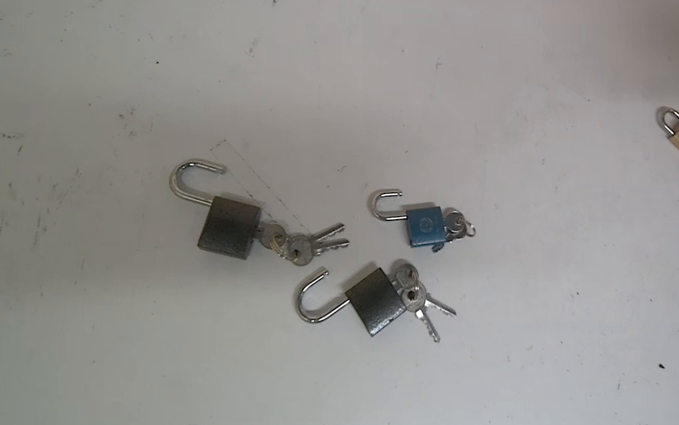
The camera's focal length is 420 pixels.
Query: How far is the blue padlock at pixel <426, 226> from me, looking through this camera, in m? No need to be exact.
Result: 0.28
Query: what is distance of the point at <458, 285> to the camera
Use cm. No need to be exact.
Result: 28
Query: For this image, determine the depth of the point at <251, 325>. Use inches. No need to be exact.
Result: 11
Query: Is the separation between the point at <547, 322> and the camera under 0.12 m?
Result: nope
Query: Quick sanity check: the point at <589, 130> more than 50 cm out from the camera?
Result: nope
